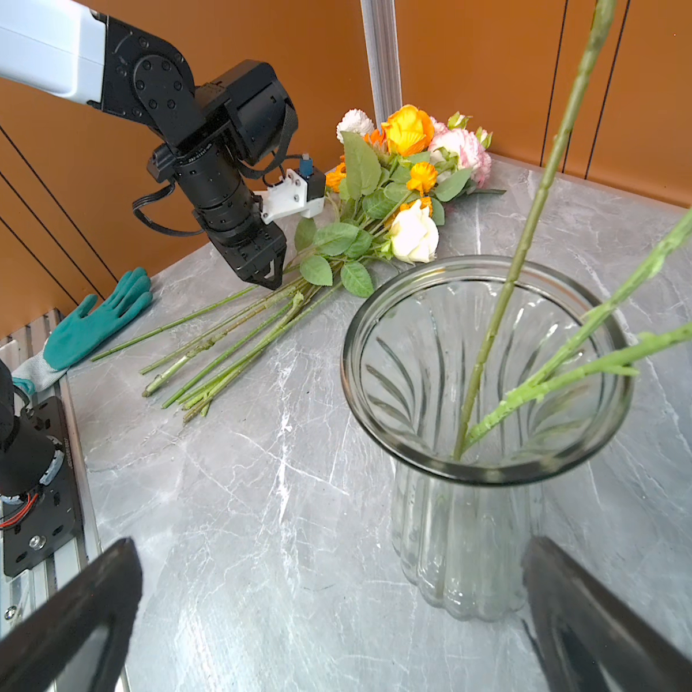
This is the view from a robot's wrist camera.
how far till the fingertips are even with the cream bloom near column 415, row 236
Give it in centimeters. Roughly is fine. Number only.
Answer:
41
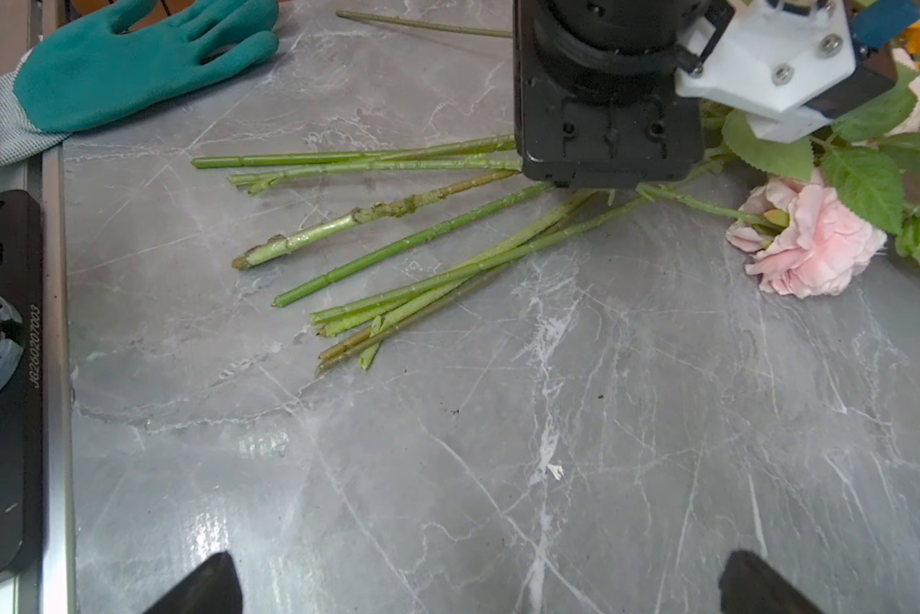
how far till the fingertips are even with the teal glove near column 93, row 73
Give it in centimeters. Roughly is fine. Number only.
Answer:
29
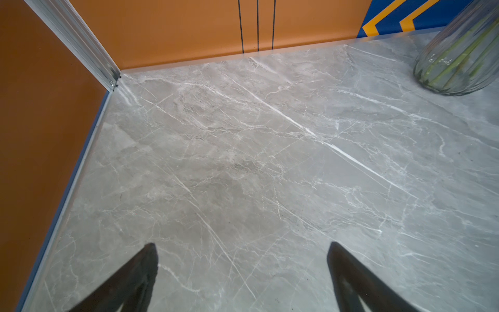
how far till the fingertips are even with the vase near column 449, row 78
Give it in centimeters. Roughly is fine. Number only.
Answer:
24
